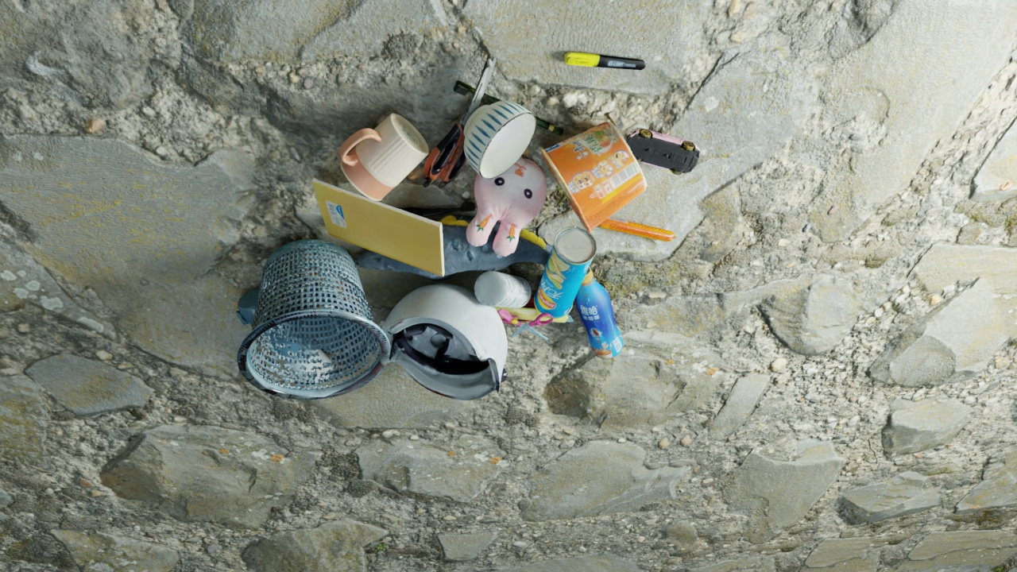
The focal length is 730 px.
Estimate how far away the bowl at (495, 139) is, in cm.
106.1
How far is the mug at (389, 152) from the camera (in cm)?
106.1
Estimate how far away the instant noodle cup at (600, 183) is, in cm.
111.1
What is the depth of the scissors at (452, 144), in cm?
105.8
